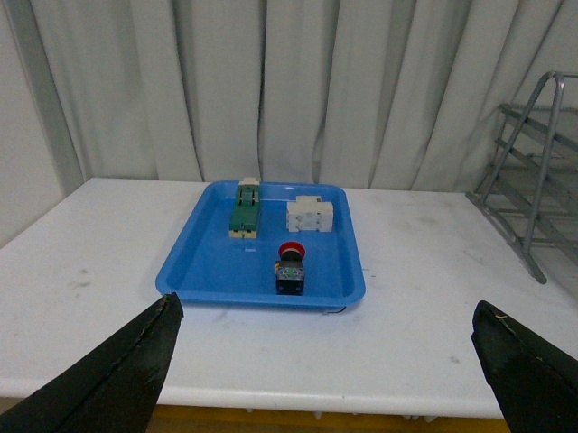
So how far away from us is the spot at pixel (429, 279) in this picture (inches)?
Maybe 20.2 in.
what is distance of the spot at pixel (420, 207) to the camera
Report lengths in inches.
27.4 in or so.
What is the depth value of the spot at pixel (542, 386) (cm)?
7.6 cm or so.
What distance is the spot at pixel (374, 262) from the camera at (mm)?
Close to 546 mm.
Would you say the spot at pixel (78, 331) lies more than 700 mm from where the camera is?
No.
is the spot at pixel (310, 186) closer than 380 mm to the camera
No.
